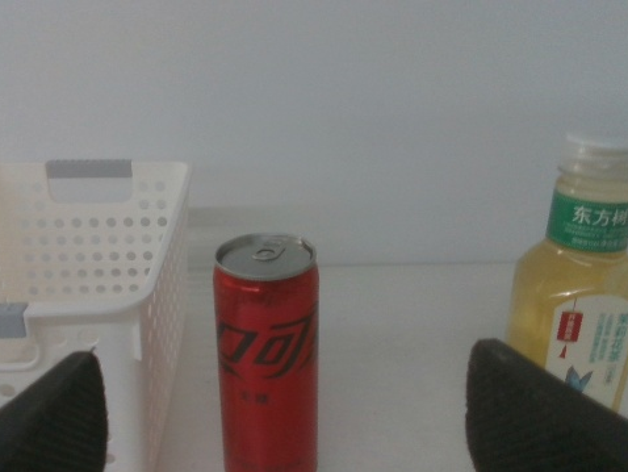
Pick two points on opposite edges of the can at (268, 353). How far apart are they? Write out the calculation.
Physical size: about 5.2 cm
Edge pixels: (218, 353), (317, 353)
Apparent size = 317 - 218 = 99 px
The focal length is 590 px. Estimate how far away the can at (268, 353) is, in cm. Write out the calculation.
Depth = focal length * physical size / apparent size = 590 * 5.2 / 99 = 31.0 cm
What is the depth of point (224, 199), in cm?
61.6
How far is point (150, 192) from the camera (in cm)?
51.3
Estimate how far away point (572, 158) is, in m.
0.306
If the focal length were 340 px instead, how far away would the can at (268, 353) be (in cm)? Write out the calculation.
Depth = focal length * physical size / apparent size = 340 * 5.2 / 99 = 17.9 cm
